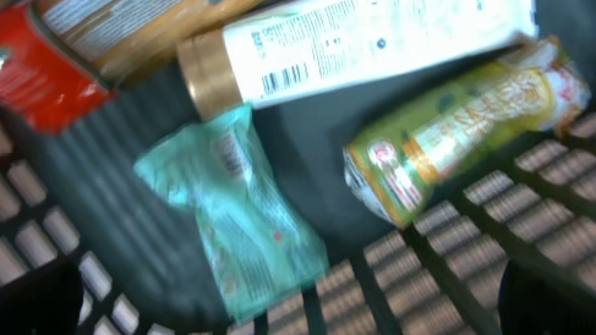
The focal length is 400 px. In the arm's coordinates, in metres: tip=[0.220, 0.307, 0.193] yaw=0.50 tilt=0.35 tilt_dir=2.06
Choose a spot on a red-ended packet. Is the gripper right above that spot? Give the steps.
Red-ended packet: at (1, 59)
Spot straight below the gripper: (281, 162)
Error right in the picture ~ -0.131 m
Error up in the picture ~ 0.059 m
Picture right, in the arm's axes = (cos(yaw), sin(yaw)) = (cos(0.50), sin(0.50)) = (0.878, 0.479)
Picture up, in the arm's axes = (-sin(yaw), cos(yaw)) = (-0.479, 0.878)
Move = error right * picture right + error up * picture up = -0.131 * (0.878, 0.479) + 0.059 * (-0.479, 0.878) = (-0.143, -0.011) m
New position = tip + move = (0.220, 0.307) + (-0.143, -0.011) = (0.077, 0.296) m
Distance to move = sqrt((-0.143)**2 + (-0.011)**2) = 0.143 m
Lined up (within 0.02 m)? 0.143 >= 0.02, so no
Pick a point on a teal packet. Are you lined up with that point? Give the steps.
Teal packet: at (204, 168)
Spot straight below the gripper: (281, 162)
Error right in the picture ~ -0.045 m
Error up in the picture ~ 0.001 m
Picture right, in the arm's axes = (cos(yaw), sin(yaw)) = (cos(0.50), sin(0.50)) = (0.878, 0.479)
Picture up, in the arm's axes = (-sin(yaw), cos(yaw)) = (-0.479, 0.878)
Move = error right * picture right + error up * picture up = -0.045 * (0.878, 0.479) + 0.001 * (-0.479, 0.878) = (-0.040, -0.021) m
New position = tip + move = (0.220, 0.307) + (-0.040, -0.021) = (0.180, 0.286) m
Distance to move = sqrt((-0.040)**2 + (-0.021)**2) = 0.045 m
Lined up (within 0.02 m)? 0.045 >= 0.02, so no
